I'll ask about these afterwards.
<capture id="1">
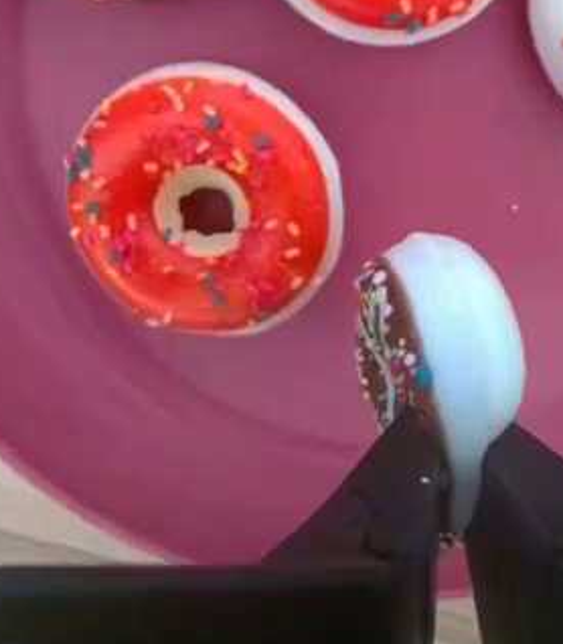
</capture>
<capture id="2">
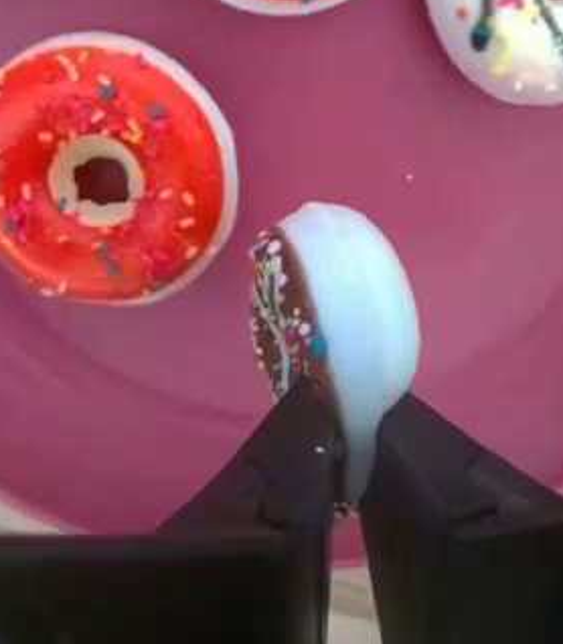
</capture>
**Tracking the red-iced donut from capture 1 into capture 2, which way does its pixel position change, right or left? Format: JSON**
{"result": "left"}

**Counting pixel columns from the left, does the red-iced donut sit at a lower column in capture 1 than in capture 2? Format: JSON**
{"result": "no"}

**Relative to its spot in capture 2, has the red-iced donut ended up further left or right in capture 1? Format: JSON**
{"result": "right"}

